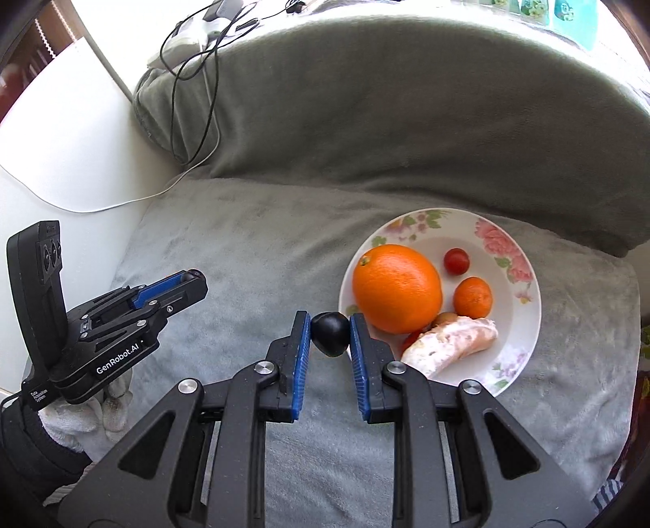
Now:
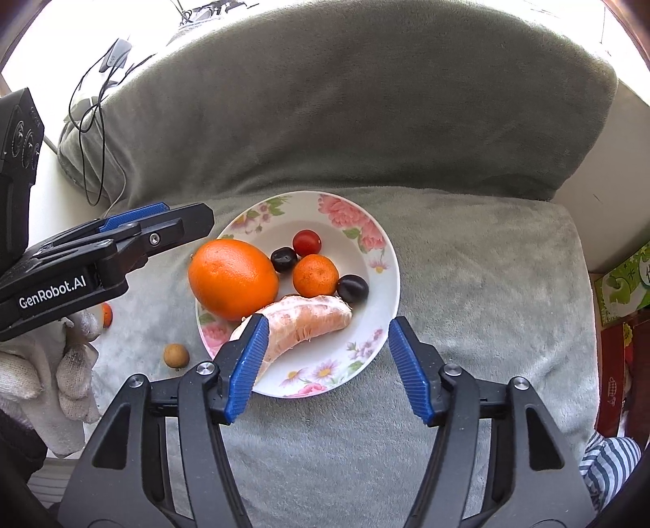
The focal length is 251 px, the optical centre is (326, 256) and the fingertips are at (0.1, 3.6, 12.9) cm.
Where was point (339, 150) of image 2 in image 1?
[488, 176]
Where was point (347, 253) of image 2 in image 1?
[494, 279]
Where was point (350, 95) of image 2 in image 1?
[523, 134]
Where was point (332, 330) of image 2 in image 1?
[481, 350]
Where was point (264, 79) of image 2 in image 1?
[454, 88]
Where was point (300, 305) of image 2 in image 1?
[475, 327]
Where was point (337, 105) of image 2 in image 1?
[508, 138]
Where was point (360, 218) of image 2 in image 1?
[512, 250]
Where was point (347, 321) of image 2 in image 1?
[494, 343]
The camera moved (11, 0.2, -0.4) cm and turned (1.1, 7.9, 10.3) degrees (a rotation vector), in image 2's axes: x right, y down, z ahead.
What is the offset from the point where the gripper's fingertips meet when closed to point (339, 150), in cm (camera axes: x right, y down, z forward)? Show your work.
In image 1: (488, 176)
Lens distortion: too large to triangulate
Estimated depth ≈ 23.7 cm
Right of the camera ≈ 1.3 cm
Down from the camera ≈ -10.7 cm
Offset = (right, down, depth) - fingertips = (1.3, -10.7, 23.7) - (0.1, 3.6, 12.9) = (1.2, -14.3, 10.8) cm
Is that point where the fingertips would close? no
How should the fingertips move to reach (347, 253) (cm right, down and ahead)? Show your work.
In image 1: (494, 279)
Lens distortion: too large to triangulate
Estimated depth ≈ 21.3 cm
Right of the camera = (x - centre x) · depth / focal length = (347 - 326) · 21.3 / 251 = 1.8 cm
Down from the camera = (y - centre y) · depth / focal length = (253 - 256) · 21.3 / 251 = -0.3 cm
Offset = (right, down, depth) - fingertips = (1.8, -0.3, 21.3) - (0.1, 3.6, 12.9) = (1.7, -3.9, 8.4) cm
Is that point where the fingertips would close? no
